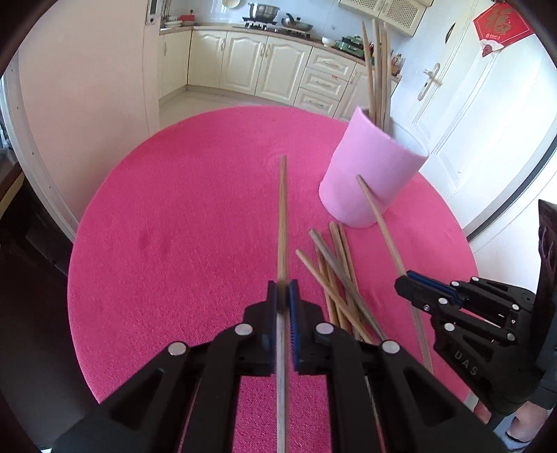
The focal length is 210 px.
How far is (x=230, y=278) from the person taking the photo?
0.16 metres

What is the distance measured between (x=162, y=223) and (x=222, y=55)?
83.39 inches

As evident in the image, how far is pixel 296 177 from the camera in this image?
0.25 meters

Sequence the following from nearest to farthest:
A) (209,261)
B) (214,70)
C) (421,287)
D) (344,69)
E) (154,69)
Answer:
(421,287)
(209,261)
(154,69)
(344,69)
(214,70)

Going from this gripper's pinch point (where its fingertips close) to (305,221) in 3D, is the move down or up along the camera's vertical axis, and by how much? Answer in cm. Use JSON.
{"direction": "up", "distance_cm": 4.8}

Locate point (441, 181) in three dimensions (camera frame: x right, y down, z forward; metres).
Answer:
(0.511, -0.165, 0.528)

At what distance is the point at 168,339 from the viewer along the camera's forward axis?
0.12m

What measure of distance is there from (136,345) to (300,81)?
6.762 ft

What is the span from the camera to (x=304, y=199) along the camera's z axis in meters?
0.23

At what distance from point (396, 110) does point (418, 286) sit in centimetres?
169.5

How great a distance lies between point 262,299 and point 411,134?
222 millimetres

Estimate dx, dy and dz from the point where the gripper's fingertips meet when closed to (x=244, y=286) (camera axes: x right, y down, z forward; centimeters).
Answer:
(-2.8, 0.7, 3.2)

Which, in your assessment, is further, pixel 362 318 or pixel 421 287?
pixel 362 318

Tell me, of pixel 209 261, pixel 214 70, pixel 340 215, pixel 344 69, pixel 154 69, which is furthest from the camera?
pixel 214 70

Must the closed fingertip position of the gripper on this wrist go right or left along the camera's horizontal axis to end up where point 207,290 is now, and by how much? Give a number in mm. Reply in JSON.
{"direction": "left", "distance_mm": 56}

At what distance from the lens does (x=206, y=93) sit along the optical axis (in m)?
1.75

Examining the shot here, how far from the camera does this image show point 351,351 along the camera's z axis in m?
0.06

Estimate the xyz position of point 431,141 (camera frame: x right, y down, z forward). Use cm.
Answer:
(57.9, -35.5, 62.0)

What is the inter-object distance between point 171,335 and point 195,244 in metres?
0.08

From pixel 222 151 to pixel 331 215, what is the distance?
0.498 feet

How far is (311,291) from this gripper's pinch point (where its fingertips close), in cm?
5.5

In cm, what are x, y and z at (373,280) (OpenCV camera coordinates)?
(9.2, 4.7, 19.7)

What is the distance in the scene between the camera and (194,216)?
18.6 centimetres

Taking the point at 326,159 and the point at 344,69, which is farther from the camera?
the point at 344,69

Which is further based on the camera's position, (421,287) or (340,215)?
(340,215)

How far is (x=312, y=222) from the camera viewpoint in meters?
0.22

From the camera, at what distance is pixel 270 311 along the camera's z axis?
8.0 cm
